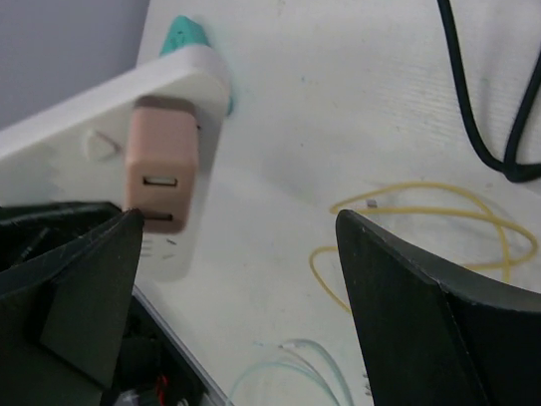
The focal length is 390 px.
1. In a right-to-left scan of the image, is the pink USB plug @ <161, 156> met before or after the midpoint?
after
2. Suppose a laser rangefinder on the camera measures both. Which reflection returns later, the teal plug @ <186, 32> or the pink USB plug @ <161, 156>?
the teal plug
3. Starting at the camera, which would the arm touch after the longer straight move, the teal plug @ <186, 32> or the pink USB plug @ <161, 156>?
the teal plug
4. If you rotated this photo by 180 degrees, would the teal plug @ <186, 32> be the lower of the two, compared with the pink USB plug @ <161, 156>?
yes
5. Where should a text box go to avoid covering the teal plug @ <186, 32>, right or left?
right
